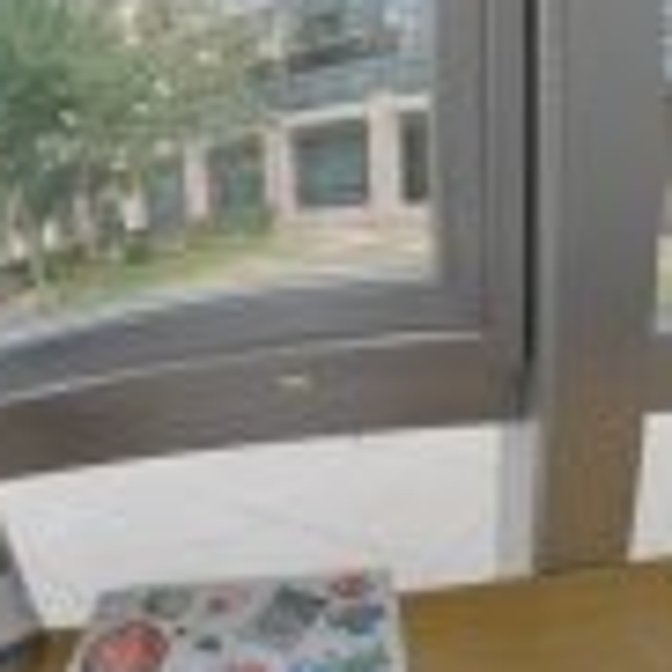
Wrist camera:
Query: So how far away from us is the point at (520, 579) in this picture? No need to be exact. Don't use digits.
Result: Thirty-seven centimetres.
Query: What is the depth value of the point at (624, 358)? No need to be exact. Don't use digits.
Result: Thirty-four centimetres.
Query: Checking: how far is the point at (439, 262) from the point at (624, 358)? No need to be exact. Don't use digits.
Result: Thirteen centimetres.
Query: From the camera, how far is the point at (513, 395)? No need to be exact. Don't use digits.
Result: Forty-two centimetres.
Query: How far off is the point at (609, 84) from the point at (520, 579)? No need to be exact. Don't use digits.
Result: Thirty centimetres.
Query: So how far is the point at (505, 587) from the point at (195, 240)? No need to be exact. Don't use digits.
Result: Thirty-one centimetres.
